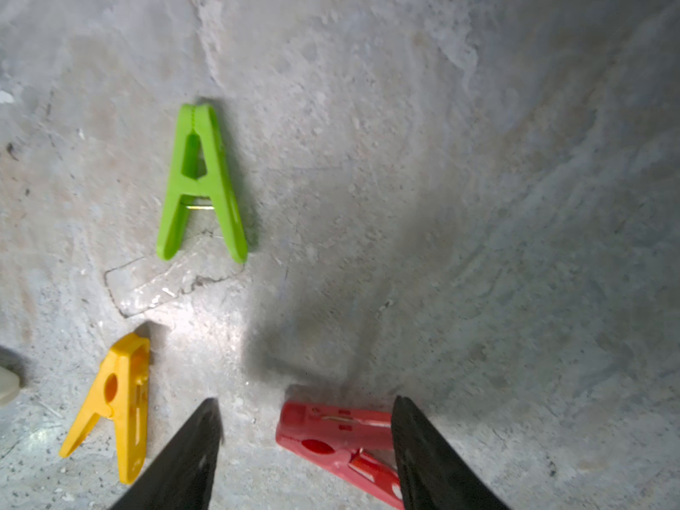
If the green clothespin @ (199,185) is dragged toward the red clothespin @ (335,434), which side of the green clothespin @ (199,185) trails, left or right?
Left.

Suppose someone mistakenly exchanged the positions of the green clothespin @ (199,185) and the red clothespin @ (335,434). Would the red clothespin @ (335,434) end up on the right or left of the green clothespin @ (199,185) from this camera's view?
Left.

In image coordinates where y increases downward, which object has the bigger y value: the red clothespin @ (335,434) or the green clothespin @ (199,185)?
The red clothespin.

